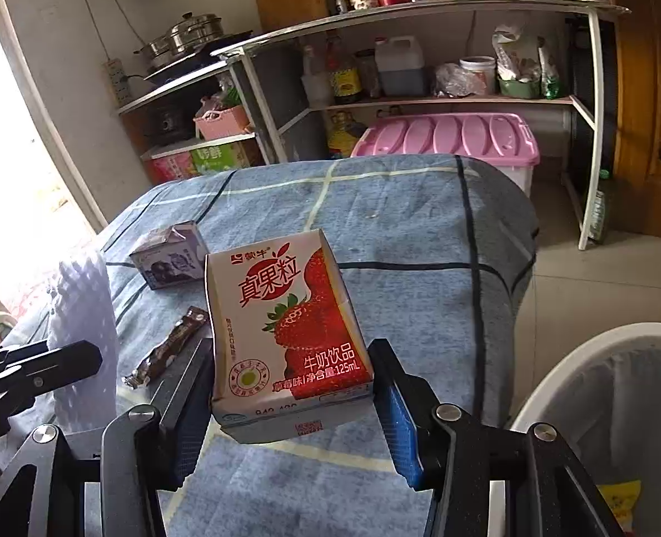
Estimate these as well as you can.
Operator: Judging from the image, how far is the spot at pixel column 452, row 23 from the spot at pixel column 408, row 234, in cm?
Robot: The 3D distance between the spot at pixel column 452, row 23 and the spot at pixel column 408, row 234 comes to 113.4 cm.
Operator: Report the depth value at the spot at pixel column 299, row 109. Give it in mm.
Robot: The spot at pixel column 299, row 109 sits 1189 mm from the camera.
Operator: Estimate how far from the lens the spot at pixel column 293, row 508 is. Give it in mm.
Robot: The distance between the lens and the spot at pixel column 293, row 508 is 147 mm.
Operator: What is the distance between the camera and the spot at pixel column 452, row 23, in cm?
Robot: Along the camera's viewing axis, the spot at pixel column 452, row 23 is 94.0 cm out.
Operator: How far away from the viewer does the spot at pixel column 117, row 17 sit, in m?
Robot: From where the picture was taken, the spot at pixel column 117, row 17 is about 1.022 m away.
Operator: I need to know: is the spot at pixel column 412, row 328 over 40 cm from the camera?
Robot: No.
